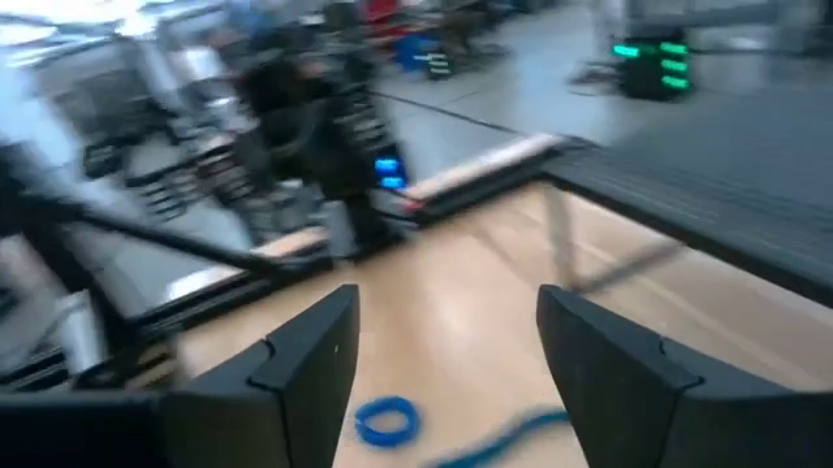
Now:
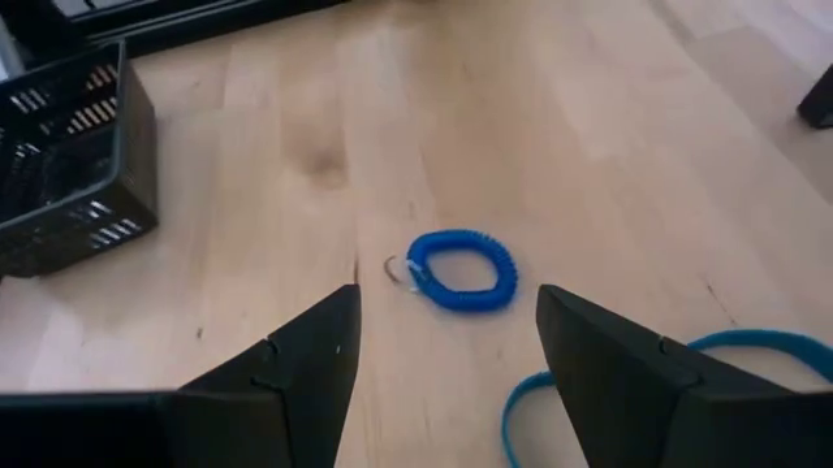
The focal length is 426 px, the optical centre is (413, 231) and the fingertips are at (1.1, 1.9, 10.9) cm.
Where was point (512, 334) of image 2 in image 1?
[423, 454]
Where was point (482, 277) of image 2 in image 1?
[400, 423]
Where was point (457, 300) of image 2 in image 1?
[384, 438]
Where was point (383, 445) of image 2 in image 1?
out of view
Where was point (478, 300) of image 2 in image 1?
[397, 436]
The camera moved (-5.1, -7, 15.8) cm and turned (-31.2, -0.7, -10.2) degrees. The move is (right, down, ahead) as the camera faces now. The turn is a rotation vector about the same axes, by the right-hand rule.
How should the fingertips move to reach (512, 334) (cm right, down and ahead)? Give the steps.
Match in image 1: (423, 454)
Lens distortion: small
Corrected for the turn = (423, 454) rotated by (31.2, 0.7, 10.2) degrees = (411, 204)
Disparity in y = 204 - 334 = -130 px
Pixels from centre = 204 - 231 = -27 px
Depth = (focal length * move down - pixels from centre * move ahead) / disparity = (426 * (-7) - (-27) * 15.8) / (-130) = (-2982 - (-426.6)) / (-130) = -2555.4 / (-130) = 19.7 cm
Right of the camera = (x - centre x) * depth / focal length = (512 - 413) * 19.7 / 426 = 4.6 cm
Down from the camera = (y - centre y) * depth / focal length = (334 - 231) * 19.7 / 426 = 4.8 cm
From the fingertips = (right, down, depth) - fingertips = (4.6, 4.8, 19.7) - (1.1, 1.9, 10.9) = (3.5, 2.9, 8.8) cm
Between the fingers? no
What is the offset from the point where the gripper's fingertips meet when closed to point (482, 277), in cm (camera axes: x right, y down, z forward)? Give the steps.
Match in image 1: (400, 423)
Lens distortion: small
Corrected for the turn = (400, 423) rotated by (31.2, 0.7, 10.2) degrees = (395, 176)
Disparity in y = 176 - 277 = -101 px
Pixels from centre = 176 - 231 = -55 px
Depth = (focal length * move down - pixels from centre * move ahead) / disparity = (426 * (-7) - (-55) * 15.8) / (-101) = (-2982 - (-869)) / (-101) = -2113 / (-101) = 20.9 cm
Right of the camera = (x - centre x) * depth / focal length = (482 - 413) * 20.9 / 426 = 3.4 cm
Down from the camera = (y - centre y) * depth / focal length = (277 - 231) * 20.9 / 426 = 2.3 cm
From the fingertips = (right, down, depth) - fingertips = (3.4, 2.3, 20.9) - (1.1, 1.9, 10.9) = (2.3, 0.4, 10.0) cm
Between the fingers? no
